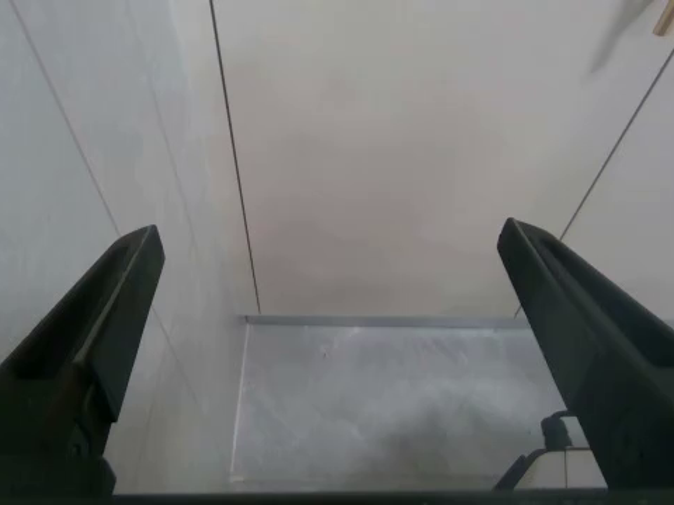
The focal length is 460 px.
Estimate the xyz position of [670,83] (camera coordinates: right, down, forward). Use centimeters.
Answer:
(29.9, -15.2, 43.9)

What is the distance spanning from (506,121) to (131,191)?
13.78 inches

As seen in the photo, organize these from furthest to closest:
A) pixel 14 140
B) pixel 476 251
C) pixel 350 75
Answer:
pixel 476 251 → pixel 350 75 → pixel 14 140

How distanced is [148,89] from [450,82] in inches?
10.12

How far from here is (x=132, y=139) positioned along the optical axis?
0.259 meters

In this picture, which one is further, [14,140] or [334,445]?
[334,445]

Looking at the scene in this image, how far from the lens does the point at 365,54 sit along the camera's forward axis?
15.13 inches

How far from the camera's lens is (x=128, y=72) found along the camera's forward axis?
9.85 inches

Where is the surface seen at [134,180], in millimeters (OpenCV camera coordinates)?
(-120, -43, 263)

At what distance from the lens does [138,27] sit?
26.5 centimetres

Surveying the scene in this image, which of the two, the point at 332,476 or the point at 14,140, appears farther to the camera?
the point at 332,476

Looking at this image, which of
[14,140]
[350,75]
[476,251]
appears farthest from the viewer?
[476,251]

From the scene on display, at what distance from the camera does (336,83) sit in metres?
0.403

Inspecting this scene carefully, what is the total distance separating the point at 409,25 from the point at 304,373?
0.534m

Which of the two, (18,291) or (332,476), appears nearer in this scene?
(18,291)

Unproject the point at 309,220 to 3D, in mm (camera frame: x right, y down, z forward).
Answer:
(-33, -37, 530)

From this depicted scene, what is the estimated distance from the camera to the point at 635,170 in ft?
1.708

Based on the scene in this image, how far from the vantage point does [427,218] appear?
54.5 cm

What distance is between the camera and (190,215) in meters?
0.388

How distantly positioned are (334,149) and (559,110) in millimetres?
212

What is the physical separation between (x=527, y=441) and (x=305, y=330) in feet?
1.233

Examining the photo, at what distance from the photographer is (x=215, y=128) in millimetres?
424

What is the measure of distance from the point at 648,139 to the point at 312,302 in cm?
42.9
